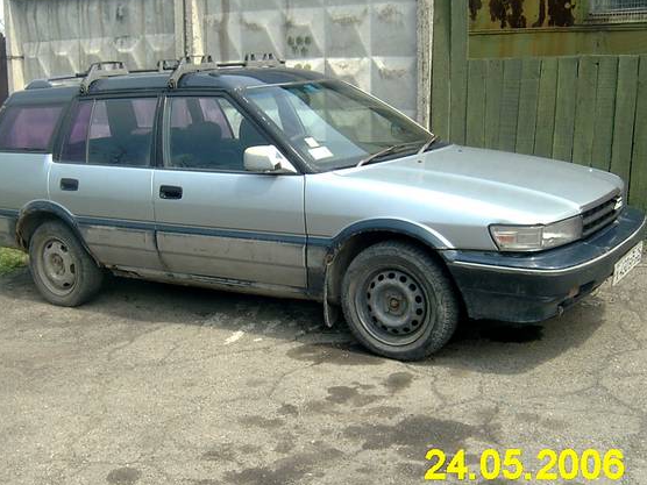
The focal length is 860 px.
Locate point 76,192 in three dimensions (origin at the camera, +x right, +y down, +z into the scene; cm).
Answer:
(-175, -35, 609)

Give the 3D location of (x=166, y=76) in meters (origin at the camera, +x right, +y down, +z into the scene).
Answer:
(-1.07, -1.14, 5.91)

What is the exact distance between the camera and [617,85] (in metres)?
7.29

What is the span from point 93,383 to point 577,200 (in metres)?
2.92

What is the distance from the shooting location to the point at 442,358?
5.01 m

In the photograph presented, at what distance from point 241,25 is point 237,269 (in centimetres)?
439

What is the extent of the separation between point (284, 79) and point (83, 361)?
88.9 inches

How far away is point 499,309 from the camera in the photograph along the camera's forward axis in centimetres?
460

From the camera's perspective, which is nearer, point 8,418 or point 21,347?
point 8,418

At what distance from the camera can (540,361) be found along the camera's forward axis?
4.90 meters

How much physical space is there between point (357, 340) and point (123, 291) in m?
2.43

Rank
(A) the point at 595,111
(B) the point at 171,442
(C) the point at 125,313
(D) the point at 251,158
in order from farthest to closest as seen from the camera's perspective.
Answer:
(A) the point at 595,111
(C) the point at 125,313
(D) the point at 251,158
(B) the point at 171,442

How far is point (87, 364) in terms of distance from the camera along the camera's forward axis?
5.28 meters

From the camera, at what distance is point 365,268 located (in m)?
4.98

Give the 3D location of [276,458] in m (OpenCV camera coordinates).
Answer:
(-0.21, 0.98, 3.91)

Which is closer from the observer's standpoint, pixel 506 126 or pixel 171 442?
pixel 171 442

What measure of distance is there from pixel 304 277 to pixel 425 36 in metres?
3.69

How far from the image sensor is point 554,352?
16.4 ft

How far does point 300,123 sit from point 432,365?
1719mm

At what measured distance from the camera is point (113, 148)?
237 inches

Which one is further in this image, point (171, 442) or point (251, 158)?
point (251, 158)

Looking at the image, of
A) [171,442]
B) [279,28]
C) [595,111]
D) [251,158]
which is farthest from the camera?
[279,28]

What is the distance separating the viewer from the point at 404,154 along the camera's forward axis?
218 inches
